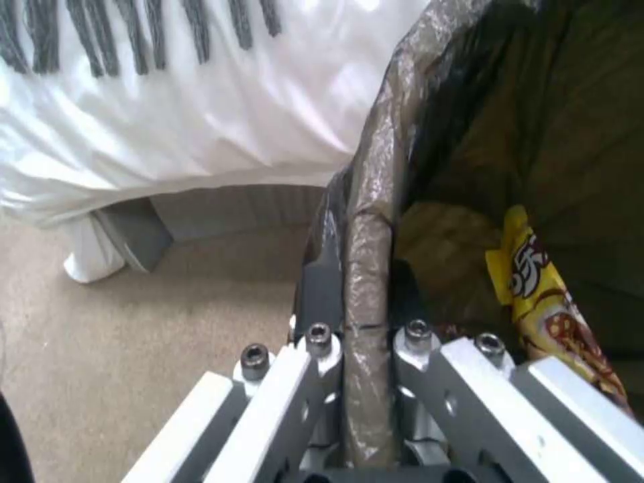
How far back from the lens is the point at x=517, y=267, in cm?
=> about 25.2 cm
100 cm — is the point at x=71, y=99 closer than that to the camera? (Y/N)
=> Y
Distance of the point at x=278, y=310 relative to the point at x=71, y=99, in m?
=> about 0.423 m
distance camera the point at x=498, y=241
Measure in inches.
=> about 10.6 in
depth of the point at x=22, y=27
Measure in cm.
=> about 42.1 cm
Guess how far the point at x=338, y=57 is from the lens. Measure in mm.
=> about 342 mm
